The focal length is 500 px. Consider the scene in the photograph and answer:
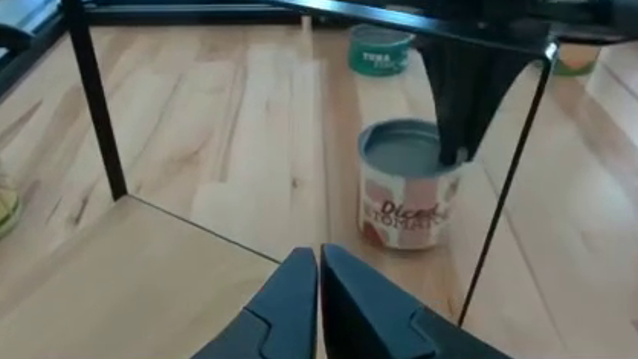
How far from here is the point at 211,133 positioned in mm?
428

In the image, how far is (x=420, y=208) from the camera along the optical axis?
0.301 m

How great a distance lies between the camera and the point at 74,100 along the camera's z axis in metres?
0.467

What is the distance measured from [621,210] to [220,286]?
29.2 cm

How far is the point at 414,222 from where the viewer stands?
30.7 cm

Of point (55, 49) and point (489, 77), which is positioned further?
point (55, 49)

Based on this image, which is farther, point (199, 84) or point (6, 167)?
point (199, 84)

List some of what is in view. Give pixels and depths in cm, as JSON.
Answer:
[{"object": "red-labelled can", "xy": [402, 199], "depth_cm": 29.8}]

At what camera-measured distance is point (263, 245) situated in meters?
0.325

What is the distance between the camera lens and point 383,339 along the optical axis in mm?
66

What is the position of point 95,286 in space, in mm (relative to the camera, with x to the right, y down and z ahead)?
(-112, 53, 236)

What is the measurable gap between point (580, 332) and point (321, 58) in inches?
14.65

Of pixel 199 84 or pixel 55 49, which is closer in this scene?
pixel 199 84

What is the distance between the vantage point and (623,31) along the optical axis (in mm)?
279

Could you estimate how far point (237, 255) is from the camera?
0.845 ft

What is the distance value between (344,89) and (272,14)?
195 millimetres

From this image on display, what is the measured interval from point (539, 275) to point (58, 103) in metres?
0.439

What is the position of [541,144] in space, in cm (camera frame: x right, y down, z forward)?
(18.3, -2.9, 43.1)
